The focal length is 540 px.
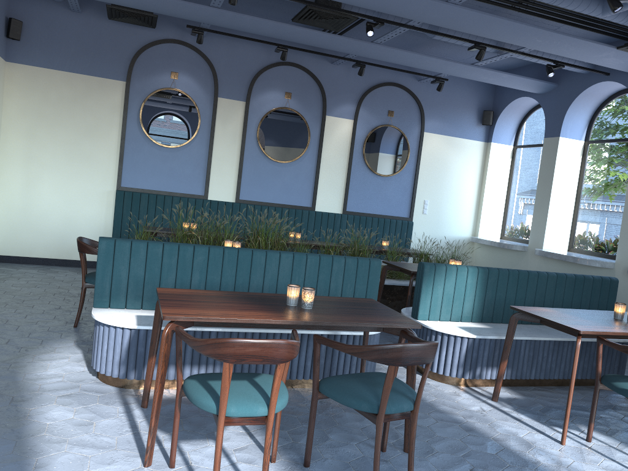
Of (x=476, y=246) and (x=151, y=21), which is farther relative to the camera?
(x=476, y=246)

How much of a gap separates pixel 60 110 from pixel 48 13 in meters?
1.26

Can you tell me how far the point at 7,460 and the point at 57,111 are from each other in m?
5.94

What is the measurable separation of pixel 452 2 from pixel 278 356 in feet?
14.7

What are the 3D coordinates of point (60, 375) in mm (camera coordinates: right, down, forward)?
(-1733, 954, 3717)

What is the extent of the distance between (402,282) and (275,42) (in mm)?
4205

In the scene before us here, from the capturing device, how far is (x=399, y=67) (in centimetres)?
897

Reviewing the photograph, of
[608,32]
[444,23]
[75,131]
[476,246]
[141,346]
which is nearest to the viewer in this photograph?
[141,346]

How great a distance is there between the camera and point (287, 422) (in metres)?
3.38

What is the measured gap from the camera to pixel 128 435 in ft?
9.76

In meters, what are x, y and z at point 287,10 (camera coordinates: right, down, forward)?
(-0.36, -3.12, 7.53)

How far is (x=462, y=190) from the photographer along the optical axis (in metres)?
9.62

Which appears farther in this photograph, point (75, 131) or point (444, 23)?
point (75, 131)

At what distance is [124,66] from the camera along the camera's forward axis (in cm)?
764

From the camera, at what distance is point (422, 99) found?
30.1 feet

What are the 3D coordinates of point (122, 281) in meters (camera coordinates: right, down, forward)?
(-1.36, 0.33, 3.87)

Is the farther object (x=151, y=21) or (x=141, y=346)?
(x=151, y=21)

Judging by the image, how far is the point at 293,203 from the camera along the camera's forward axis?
8651 millimetres

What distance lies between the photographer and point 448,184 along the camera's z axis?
9508 millimetres

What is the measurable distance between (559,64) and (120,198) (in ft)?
20.2

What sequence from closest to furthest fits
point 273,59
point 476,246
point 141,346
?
point 141,346, point 273,59, point 476,246

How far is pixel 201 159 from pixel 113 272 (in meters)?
4.50

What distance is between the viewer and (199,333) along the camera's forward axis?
3.67 metres
